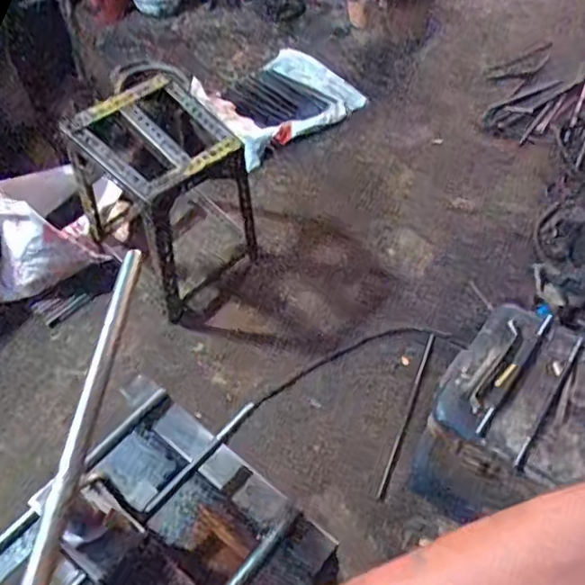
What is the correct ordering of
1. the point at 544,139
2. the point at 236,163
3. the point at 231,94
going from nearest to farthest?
the point at 236,163
the point at 544,139
the point at 231,94

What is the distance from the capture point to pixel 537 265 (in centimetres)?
160.1

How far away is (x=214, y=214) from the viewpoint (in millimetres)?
1756

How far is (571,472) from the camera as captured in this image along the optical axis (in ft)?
3.325

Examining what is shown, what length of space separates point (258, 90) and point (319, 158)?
435 millimetres

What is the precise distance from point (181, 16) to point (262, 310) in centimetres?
165.7

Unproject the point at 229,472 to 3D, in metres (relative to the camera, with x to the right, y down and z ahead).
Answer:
(-0.068, 0.194, 0.658)

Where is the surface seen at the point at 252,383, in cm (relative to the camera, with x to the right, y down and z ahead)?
(-10.1, 23.1, 153.9)

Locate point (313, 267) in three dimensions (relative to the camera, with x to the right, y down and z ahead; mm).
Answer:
(59, -69, 1709)

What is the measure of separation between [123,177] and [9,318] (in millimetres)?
660

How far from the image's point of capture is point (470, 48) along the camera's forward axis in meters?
2.439

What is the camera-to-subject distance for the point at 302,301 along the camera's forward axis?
164.1cm

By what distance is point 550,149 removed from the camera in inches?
78.90

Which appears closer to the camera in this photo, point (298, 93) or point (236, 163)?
point (236, 163)

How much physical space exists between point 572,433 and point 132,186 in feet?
2.948

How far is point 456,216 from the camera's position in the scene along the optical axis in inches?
75.11

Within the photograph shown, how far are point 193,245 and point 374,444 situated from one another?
0.806 metres

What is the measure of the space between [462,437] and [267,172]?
4.400 feet

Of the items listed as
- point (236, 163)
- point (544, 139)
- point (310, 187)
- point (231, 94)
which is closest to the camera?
point (236, 163)

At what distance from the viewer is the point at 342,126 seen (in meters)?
2.219

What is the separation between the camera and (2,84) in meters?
1.513

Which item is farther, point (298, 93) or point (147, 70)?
point (298, 93)
